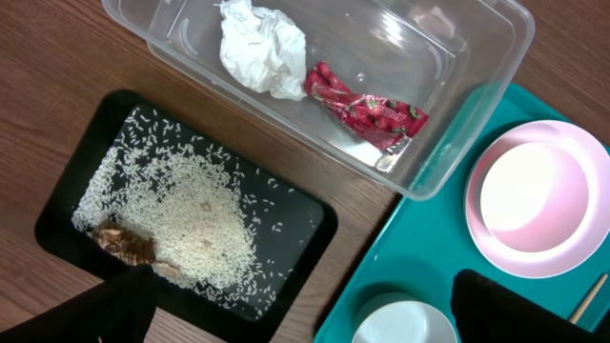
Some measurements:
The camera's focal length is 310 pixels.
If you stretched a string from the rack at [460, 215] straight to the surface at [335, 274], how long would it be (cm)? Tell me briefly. I don't see the rack anywhere in the frame.
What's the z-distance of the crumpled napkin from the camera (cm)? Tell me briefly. Maybe 30.4 cm.
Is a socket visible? no
